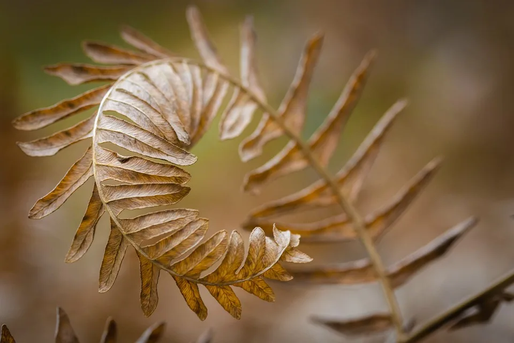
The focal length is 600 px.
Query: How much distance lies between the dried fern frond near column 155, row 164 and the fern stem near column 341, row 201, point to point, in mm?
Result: Roughly 55 millimeters in a straight line.
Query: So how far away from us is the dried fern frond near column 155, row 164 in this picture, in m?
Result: That's 0.097 meters.
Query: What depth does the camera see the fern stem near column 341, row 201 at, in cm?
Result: Its depth is about 13.8 centimeters.
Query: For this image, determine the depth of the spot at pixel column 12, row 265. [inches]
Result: 6.8 inches from the camera.
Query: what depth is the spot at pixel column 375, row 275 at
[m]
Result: It's about 0.136 meters away.
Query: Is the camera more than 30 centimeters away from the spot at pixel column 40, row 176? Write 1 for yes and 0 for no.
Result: 0
